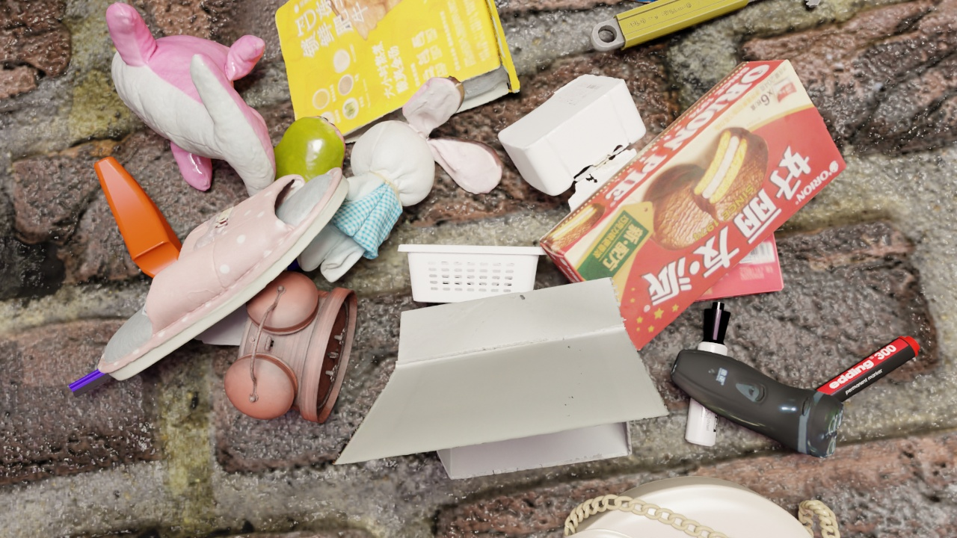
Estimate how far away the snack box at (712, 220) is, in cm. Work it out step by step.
Edges: (569, 280), (799, 78)
Actual span: about 25.4 cm
Span in the image = sqrt((799 - 569)^2 + (280 - 78)^2) = 306 px
Focal length: about 690 px
Depth = focal length * actual span / span in the image = 690 * 25.4 / 306 = 57.3 cm
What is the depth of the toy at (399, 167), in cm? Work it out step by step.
Edges: (299, 265), (495, 151)
Actual span: about 20.6 cm
Span in the image = sqrt((495 - 299)^2 + (265 - 151)^2) = 227 px
Depth = focal length * actual span / span in the image = 690 * 20.6 / 227 = 62.6 cm
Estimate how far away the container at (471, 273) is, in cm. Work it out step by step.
Edges: (397, 251), (543, 251)
Actual span: about 13.1 cm
Span in the image = 543 - 397 = 146 px
Depth = focal length * actual span / span in the image = 690 * 13.1 / 146 = 61.9 cm
